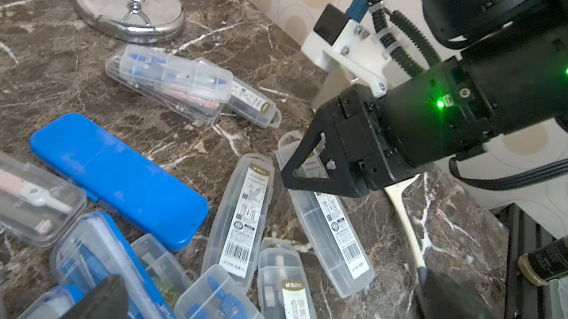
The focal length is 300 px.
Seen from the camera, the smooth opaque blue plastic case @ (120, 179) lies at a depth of 254 mm.
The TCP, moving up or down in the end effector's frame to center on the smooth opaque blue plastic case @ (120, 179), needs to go 67 mm down.
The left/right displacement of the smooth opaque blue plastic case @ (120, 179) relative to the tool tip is 131 mm to the left.
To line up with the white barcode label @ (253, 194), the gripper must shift left.
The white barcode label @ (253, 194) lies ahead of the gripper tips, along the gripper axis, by 172 mm.
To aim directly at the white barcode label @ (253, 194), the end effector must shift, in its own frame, down.
